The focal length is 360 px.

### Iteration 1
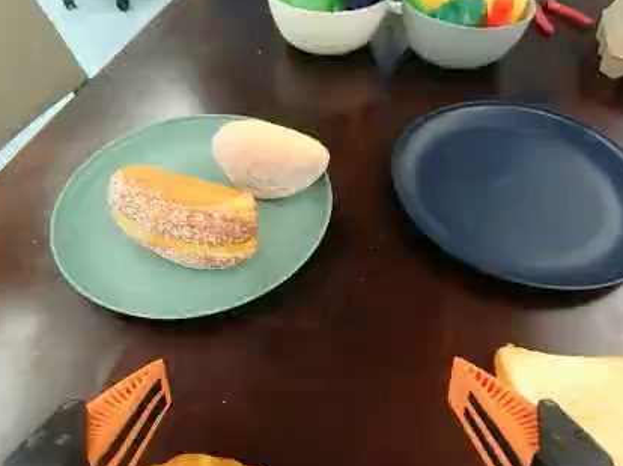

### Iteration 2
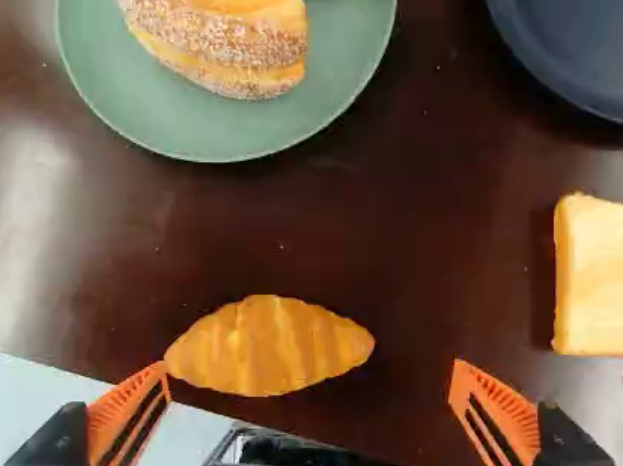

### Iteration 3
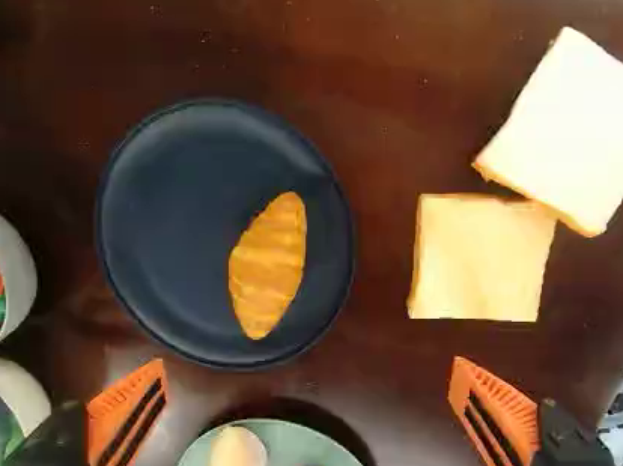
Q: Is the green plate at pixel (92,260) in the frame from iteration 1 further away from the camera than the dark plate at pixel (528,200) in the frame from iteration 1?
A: No.
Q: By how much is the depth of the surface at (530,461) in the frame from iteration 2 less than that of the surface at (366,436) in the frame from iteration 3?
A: 26.6cm.
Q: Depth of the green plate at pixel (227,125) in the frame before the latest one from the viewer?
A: 28.6cm.
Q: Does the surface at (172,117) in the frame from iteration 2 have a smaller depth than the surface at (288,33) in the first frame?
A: Yes.
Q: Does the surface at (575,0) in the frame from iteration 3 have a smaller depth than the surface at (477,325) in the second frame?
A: No.
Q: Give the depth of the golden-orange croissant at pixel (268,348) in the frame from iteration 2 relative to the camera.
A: 21.6cm.
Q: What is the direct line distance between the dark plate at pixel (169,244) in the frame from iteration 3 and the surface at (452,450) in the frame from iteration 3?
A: 37.4cm.
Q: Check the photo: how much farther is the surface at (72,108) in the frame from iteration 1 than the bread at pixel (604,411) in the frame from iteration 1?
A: 23.3cm.
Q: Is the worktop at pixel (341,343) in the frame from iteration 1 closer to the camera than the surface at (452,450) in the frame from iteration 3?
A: Yes.
